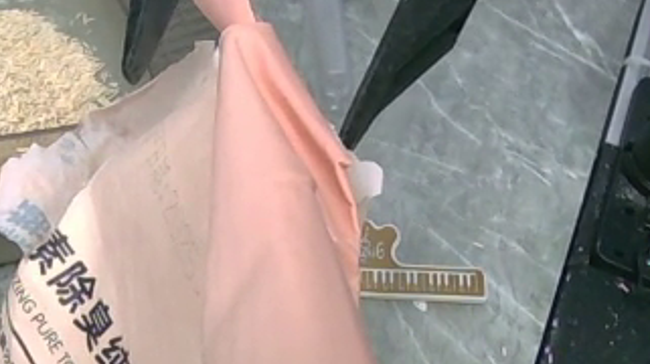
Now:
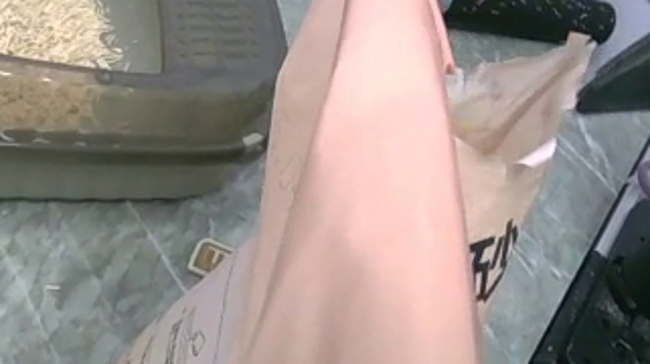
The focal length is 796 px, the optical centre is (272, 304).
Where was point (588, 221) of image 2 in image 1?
[593, 114]
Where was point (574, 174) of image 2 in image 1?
[569, 72]
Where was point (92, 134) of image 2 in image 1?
hidden
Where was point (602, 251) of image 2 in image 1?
[613, 141]
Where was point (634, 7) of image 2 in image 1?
out of view
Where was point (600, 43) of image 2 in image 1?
out of view
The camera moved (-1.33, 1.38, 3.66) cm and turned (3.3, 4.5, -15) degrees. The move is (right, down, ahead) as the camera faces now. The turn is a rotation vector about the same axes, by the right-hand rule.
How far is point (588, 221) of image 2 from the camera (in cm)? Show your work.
Same point in image 1: (593, 114)
Lens distortion: small
Without the rotation = (593, 114) rotated by (-3.3, -4.5, 15) degrees = (551, 244)
Disparity in x = 551 - 588 = -37 px
Pixels from centre = 551 - 272 = 279 px
Depth = (focal length * move right - pixels from centre * move ahead) / disparity = (796 * (-1.33) - 279 * 3.66) / (-37) = (-1058.68 - 1021.14) / (-37) = -2079.82 / (-37) = 56.2 cm
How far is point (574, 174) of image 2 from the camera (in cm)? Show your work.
Same point in image 1: (569, 72)
Lens distortion: small
Without the rotation = (569, 72) rotated by (-3.3, -4.5, 15) degrees = (539, 199)
Disparity in x = 539 - 574 = -35 px
Pixels from centre = 539 - 272 = 267 px
Depth = (focal length * move right - pixels from centre * move ahead) / disparity = (796 * (-1.33) - 267 * 3.66) / (-35) = (-1058.68 - 977.22) / (-35) = -2035.9 / (-35) = 58.2 cm
